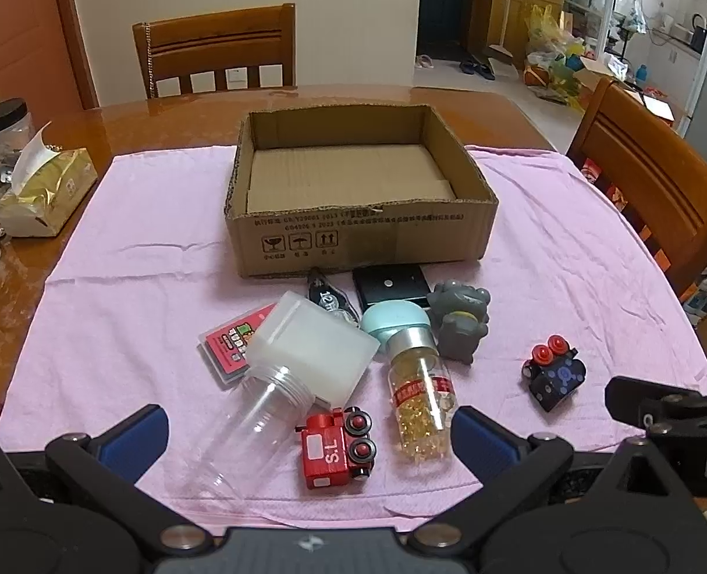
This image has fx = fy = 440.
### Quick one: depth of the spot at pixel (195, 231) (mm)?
Around 457mm.

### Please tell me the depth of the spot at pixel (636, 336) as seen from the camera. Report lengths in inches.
Depth: 15.1in.

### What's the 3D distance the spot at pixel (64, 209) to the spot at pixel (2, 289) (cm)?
Around 13.4cm.

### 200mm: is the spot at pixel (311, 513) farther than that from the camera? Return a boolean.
True

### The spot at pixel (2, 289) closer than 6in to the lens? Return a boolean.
False

